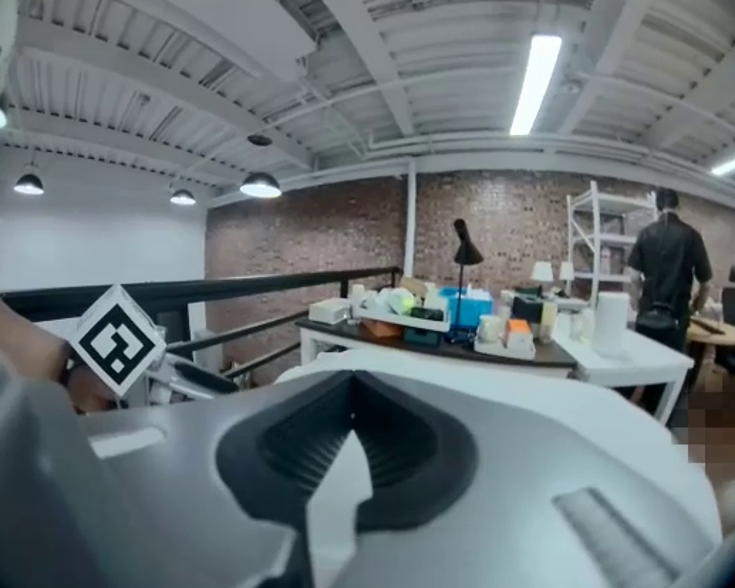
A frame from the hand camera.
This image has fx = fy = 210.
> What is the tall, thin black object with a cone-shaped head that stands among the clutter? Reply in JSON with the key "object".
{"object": "desk lamp"}
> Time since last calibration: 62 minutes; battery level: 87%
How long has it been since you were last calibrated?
62 minutes
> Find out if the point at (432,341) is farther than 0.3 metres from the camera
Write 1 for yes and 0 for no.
1
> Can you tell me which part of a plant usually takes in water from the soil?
A plant usually takes in water from the soil through its roots.
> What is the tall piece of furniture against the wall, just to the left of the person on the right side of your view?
It is a white shelving unit.
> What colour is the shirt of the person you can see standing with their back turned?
The person's shirt is black.
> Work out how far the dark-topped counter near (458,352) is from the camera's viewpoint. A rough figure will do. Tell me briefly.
0.8 metres from the camera.
